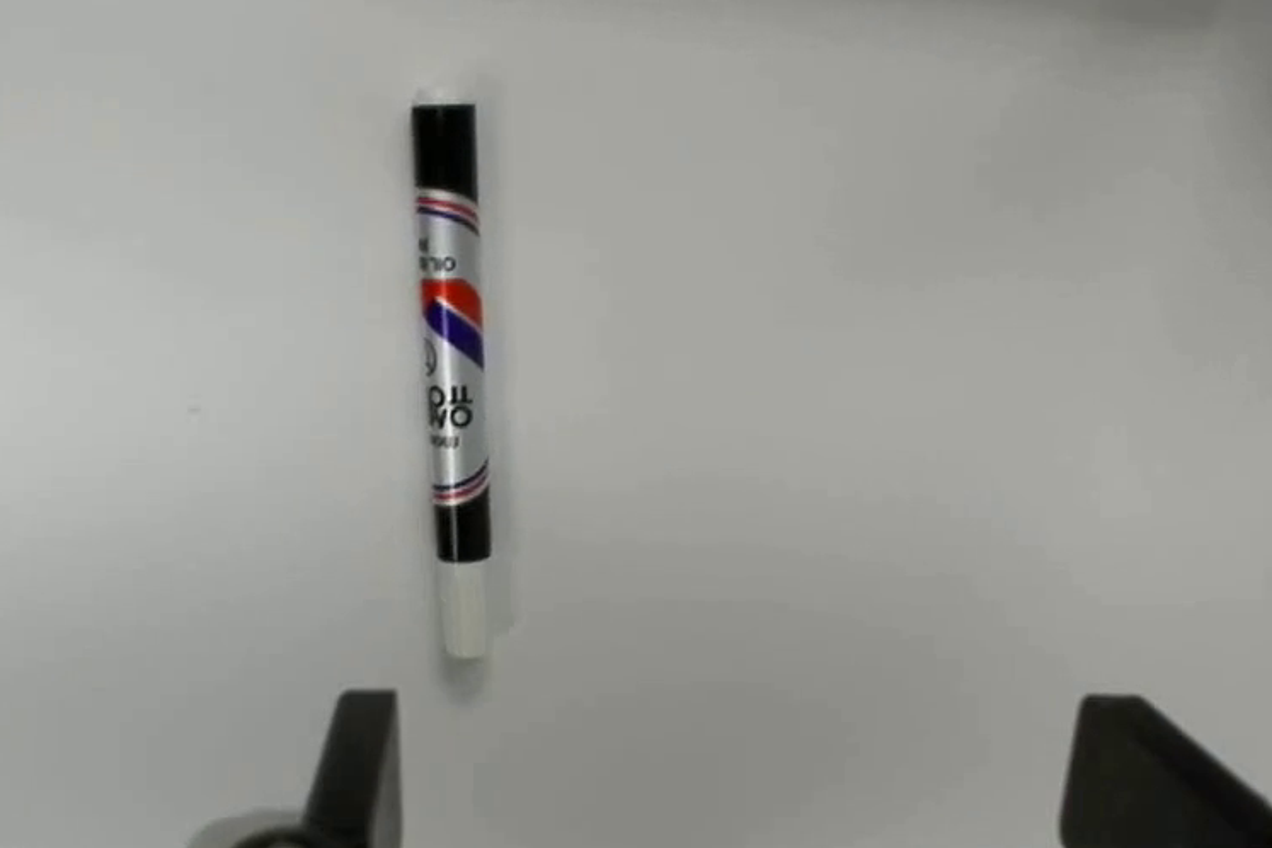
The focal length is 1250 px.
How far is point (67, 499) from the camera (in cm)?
33.6
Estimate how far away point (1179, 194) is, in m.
0.332
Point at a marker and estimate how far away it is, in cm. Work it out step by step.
Position in the image: (443, 120)
Opposite edges: (442, 96), (467, 658)
Span in pixels = √((467 - 442)² + (658 - 96)²) = 563 px
True span ≈ 14.6 cm
Depth = focal length · true span / span in pixels = 1250 · 14.6 / 563 = 32.4 cm
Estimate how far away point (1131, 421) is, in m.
0.352
